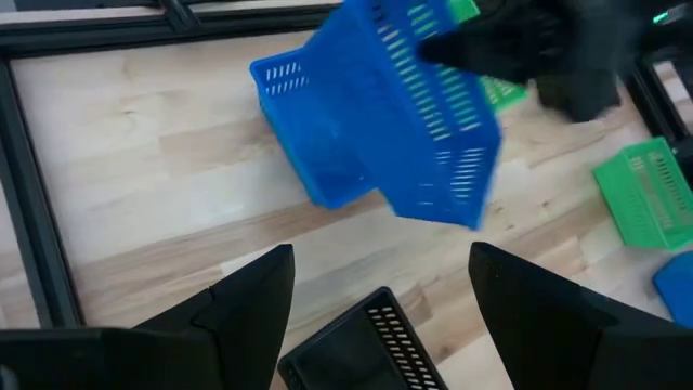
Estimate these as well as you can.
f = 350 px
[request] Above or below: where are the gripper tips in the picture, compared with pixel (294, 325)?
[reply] The gripper tips appear above pixel (294, 325) in the picture.
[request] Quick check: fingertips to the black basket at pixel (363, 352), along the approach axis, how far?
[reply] Roughly 0.174 m ahead of the tips.
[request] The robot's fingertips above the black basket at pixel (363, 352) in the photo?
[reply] Yes.
